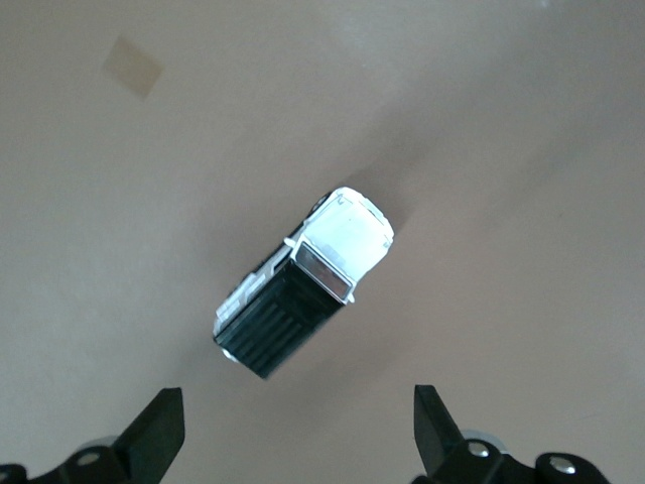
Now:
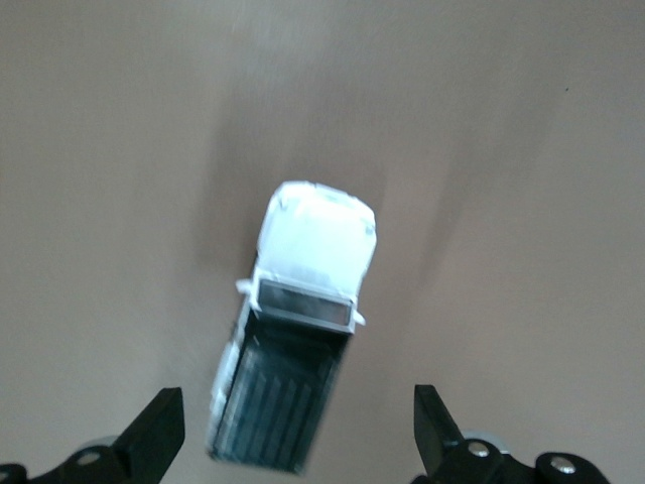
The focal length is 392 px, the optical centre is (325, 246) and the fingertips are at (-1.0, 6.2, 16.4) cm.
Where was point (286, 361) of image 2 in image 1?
[295, 302]
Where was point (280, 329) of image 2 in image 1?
[301, 280]
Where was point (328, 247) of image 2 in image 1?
[354, 243]
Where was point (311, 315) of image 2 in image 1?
[323, 281]
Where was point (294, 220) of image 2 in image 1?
[342, 214]
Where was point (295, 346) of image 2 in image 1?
[305, 296]
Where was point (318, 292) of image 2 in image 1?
[335, 268]
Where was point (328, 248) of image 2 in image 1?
[353, 243]
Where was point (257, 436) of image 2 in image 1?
[250, 341]
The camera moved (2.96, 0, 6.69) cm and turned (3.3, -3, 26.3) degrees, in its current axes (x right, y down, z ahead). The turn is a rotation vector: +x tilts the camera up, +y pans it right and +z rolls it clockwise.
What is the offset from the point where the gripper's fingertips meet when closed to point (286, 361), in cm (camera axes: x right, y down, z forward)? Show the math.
Same point in image 1: (295, 302)
Lens distortion: small
Corrected for the turn = (295, 302) rotated by (-3.3, 3, -26.3) degrees = (348, 327)
Shift in x = 348 − 286 = 62 px
Pixels from centre = 348 − 325 = 23 px
Depth = (focal length × move right − pixels from centre × move ahead) ÷ shift = (392 × 2.96 − 23 × 6.69) ÷ 62 = (1160.32 − 153.87) ÷ 62 = 1006.45 ÷ 62 = 16.2 cm
Right of the camera = (x − centre x) × depth ÷ focal length = (286 − 325) × 16.2 ÷ 392 = -1.6 cm
Down from the camera = (y − centre y) × depth ÷ focal length = (361 − 246) × 16.2 ÷ 392 = 4.8 cm
From the fingertips = (right, down, depth) − fingertips = (-1.6, 4.8, 16.2) − (-1.0, 6.2, 16.4) = (-0.6, -1.4, -0.2) cm
Would closing now pinch that exact spot? maybe
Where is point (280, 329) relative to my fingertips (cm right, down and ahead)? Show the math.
Same point in image 1: (301, 280)
Lens distortion: small
Corrected for the turn = (301, 280) rotated by (-3.3, 3, -26.3) degrees = (344, 305)
Shift in x = 344 − 280 = 64 px
Pixels from centre = 344 − 325 = 19 px
Depth = (focal length × move right − pixels from centre × move ahead) ÷ shift = (392 × 2.96 − 19 × 6.69) ÷ 64 = (1160.32 − 127.11) ÷ 64 = 1033.21 ÷ 64 = 16.1 cm
Right of the camera = (x − centre x) × depth ÷ focal length = (280 − 325) × 16.1 ÷ 392 = -1.8 cm
Down from the camera = (y − centre y) × depth ÷ focal length = (329 − 246) × 16.1 ÷ 392 = 3.4 cm
From the fingertips = (right, down, depth) − fingertips = (-1.8, 3.4, 16.1) − (-1.0, 6.2, 16.4) = (-0.8, -2.8, -0.3) cm
Would closing now pinch that exact spot? no
